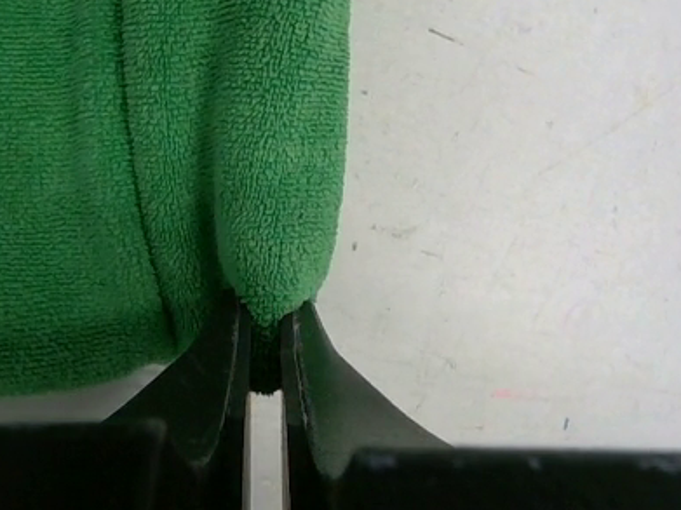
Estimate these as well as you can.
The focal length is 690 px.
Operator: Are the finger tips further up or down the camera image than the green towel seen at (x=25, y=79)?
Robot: The finger tips are further down in the camera image.
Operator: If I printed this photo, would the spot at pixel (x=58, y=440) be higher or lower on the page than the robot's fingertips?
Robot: In the photo, the spot at pixel (x=58, y=440) appears lower than the robot's fingertips.
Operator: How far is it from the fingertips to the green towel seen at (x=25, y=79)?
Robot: 71 millimetres away.
